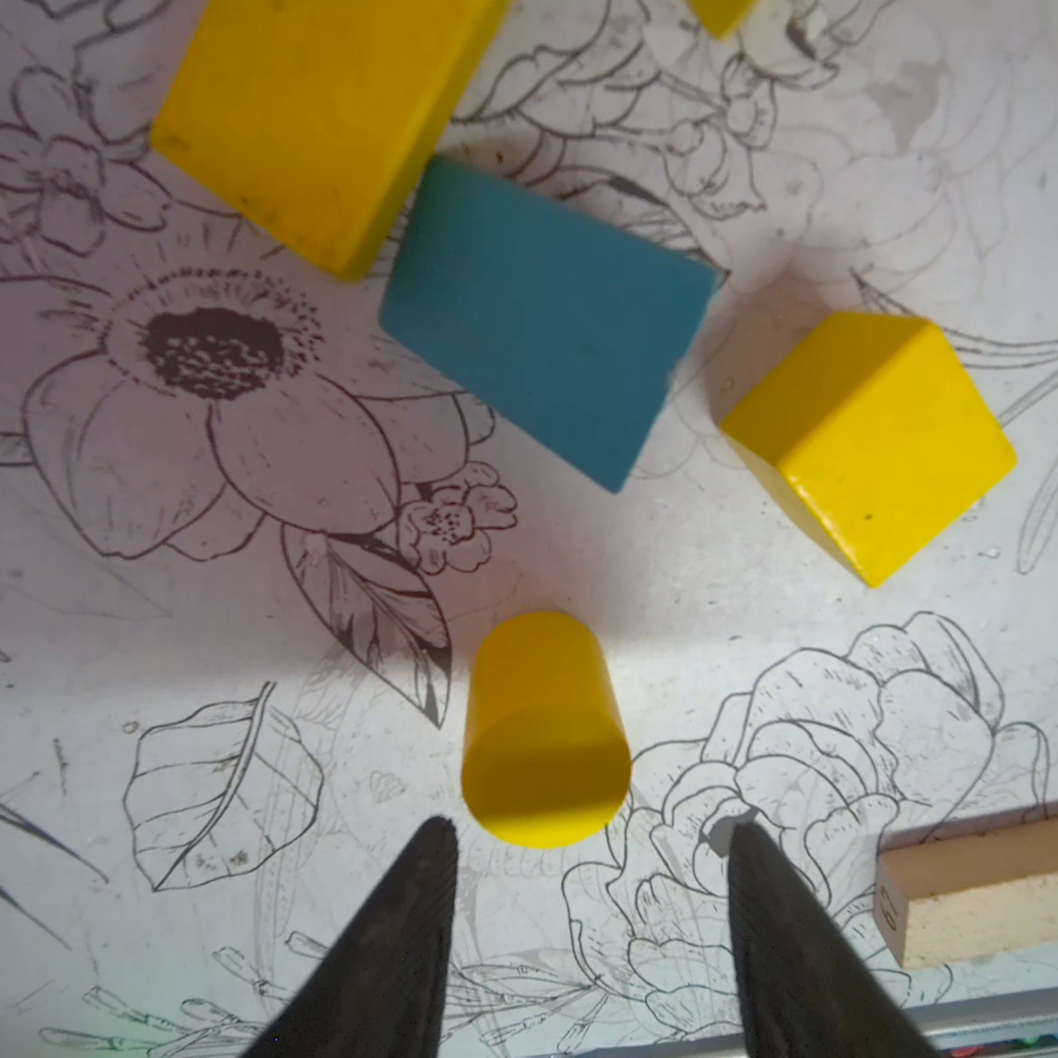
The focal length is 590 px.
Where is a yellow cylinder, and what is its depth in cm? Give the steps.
Position in the image: (546, 762)
Endpoints: (465, 730), (622, 730)
Span in the image = 622 - 465 = 157 px
Real span ≈ 2.7 cm
Distance = focal length * real span / span in the image = 590 * 2.7 / 157 = 10.1 cm
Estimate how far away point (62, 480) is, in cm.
10.9
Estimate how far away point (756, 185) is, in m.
0.106
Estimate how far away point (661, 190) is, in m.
0.105
